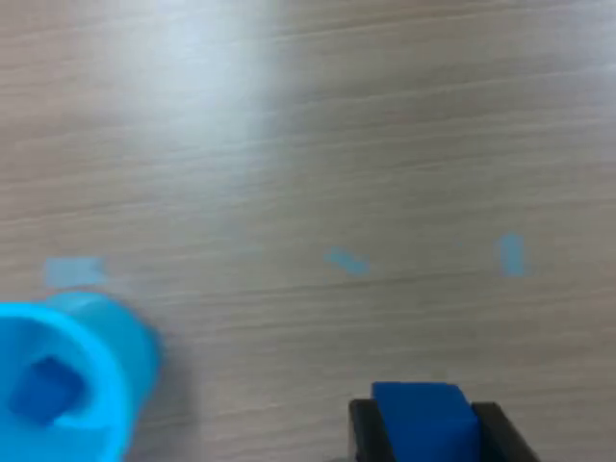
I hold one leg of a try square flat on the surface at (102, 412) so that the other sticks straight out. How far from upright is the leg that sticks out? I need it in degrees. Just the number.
16
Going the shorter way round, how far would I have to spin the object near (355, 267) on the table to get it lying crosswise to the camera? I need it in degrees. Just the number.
29
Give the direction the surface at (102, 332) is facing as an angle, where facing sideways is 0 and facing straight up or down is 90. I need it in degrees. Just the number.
10
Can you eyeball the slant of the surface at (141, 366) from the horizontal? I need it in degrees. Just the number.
84
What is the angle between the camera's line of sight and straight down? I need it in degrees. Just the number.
7
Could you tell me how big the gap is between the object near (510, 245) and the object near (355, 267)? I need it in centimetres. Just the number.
7.4
